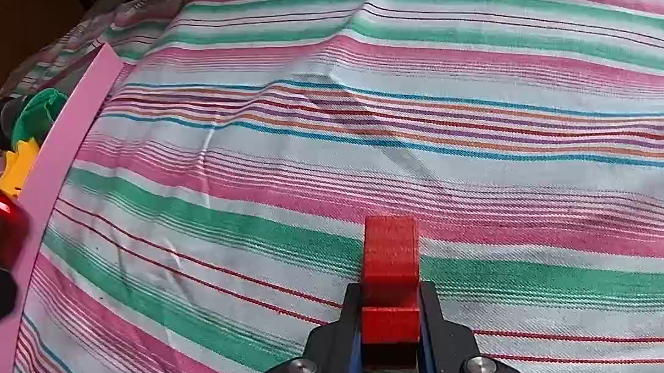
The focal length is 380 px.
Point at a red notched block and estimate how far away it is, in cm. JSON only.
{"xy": [389, 316], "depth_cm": 9.8}
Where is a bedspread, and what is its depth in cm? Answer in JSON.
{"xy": [630, 153], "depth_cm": 13.9}
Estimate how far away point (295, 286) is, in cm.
13.1
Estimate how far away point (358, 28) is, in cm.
21.0
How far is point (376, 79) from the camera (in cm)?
18.5
